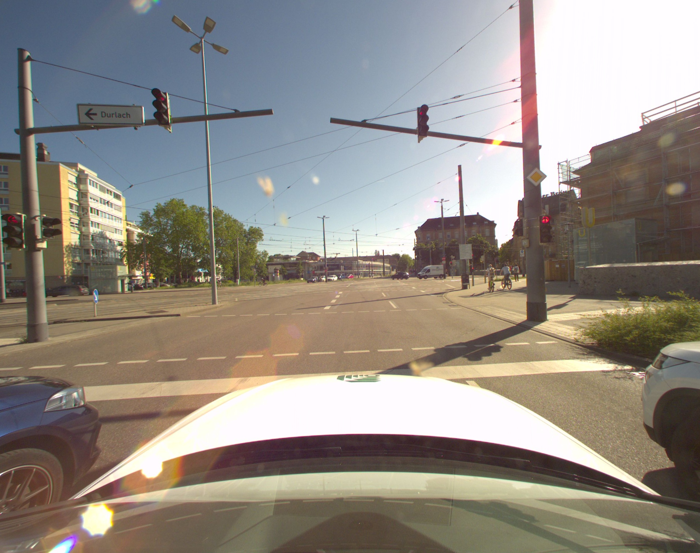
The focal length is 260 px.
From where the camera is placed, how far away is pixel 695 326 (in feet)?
14.1

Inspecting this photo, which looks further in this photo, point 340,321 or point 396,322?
point 340,321

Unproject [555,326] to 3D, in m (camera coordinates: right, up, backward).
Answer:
(5.42, -1.37, -7.06)

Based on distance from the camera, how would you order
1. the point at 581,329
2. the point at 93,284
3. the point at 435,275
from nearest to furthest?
the point at 581,329
the point at 93,284
the point at 435,275

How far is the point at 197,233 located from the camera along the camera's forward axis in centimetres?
5689

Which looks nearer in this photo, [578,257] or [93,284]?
[578,257]

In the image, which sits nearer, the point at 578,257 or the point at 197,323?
the point at 197,323

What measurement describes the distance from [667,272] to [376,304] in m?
11.9

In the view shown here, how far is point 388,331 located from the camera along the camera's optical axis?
23.6ft

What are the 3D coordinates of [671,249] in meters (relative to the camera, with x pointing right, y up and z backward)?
(25.99, 2.04, -21.50)

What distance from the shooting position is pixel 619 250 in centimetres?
1762

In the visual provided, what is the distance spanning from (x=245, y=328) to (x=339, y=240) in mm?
23427

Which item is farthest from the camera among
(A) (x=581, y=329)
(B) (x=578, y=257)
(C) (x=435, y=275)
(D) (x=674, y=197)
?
(C) (x=435, y=275)

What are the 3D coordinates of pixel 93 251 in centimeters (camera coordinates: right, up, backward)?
(-5171, 460, -5176)

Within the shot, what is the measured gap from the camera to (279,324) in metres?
8.46

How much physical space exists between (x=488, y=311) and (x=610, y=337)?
17.6 feet

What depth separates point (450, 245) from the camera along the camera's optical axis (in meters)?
79.8

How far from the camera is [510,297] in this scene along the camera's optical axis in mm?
13788

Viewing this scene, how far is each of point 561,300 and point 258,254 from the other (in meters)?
75.7

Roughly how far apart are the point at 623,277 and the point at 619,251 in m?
8.40

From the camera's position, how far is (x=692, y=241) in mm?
20553

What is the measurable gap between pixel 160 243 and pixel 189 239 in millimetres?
5371

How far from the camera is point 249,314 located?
10.8 m
